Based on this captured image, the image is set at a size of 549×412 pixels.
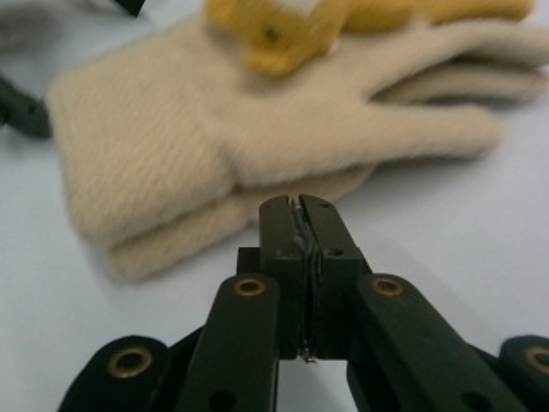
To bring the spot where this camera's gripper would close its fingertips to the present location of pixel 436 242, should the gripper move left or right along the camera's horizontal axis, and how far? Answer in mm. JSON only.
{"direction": "right", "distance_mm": 54}

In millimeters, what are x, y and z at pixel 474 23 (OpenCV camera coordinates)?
(82, -75, 154)

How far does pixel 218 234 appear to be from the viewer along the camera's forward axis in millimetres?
138

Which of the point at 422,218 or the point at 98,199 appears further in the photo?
the point at 422,218

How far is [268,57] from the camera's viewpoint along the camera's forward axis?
140 millimetres

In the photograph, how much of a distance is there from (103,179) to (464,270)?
0.125 metres

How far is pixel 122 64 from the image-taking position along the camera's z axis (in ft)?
0.477

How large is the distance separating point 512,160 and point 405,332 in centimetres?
12.4

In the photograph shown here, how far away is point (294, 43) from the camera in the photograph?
0.452 feet

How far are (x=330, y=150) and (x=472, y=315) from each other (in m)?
0.071

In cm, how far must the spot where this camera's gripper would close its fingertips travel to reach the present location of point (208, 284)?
4.4

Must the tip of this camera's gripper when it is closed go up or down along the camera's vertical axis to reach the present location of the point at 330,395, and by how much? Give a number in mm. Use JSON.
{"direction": "down", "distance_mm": 53}

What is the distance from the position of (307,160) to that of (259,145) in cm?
1.7

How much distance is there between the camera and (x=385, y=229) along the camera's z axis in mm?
141

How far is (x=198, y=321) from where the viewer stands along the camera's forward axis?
130 millimetres

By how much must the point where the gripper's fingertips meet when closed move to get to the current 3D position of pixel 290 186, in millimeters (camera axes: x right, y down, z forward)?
(0, -13, 15)

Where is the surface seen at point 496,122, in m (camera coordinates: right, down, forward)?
(0.085, -0.032, 0.145)

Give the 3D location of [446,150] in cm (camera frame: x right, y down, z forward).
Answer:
(6.0, -1.9, 13.2)

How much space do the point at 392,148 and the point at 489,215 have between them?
0.152 ft

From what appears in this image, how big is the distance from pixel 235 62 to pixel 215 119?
33 mm

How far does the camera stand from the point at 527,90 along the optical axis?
0.537 feet

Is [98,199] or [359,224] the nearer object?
[98,199]

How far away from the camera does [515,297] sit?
12.5cm

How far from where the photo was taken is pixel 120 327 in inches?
5.20
